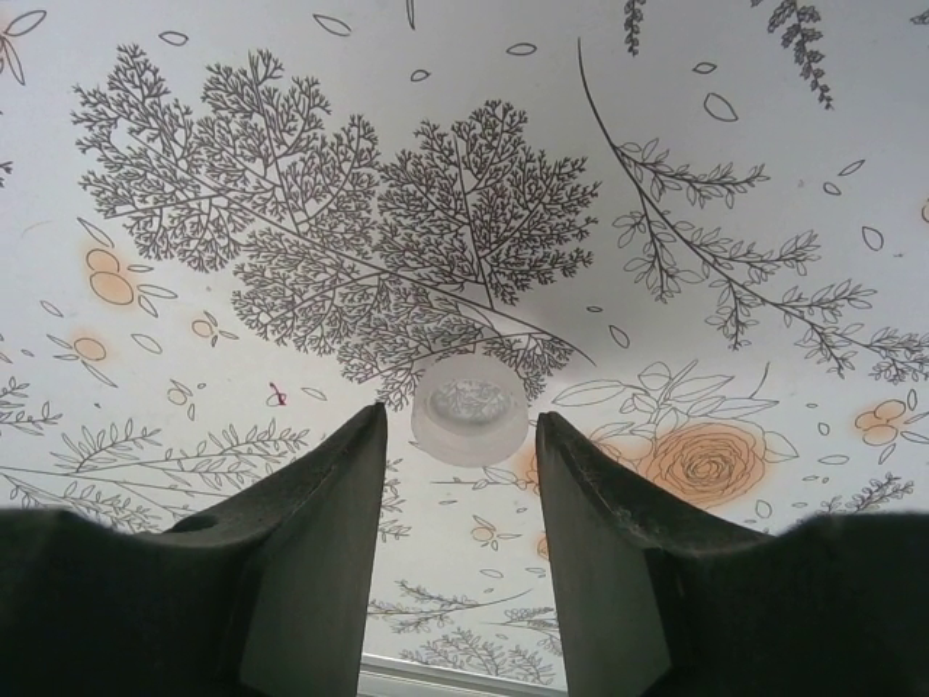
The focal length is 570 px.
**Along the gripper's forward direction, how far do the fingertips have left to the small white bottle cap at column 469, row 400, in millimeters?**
11 millimeters.

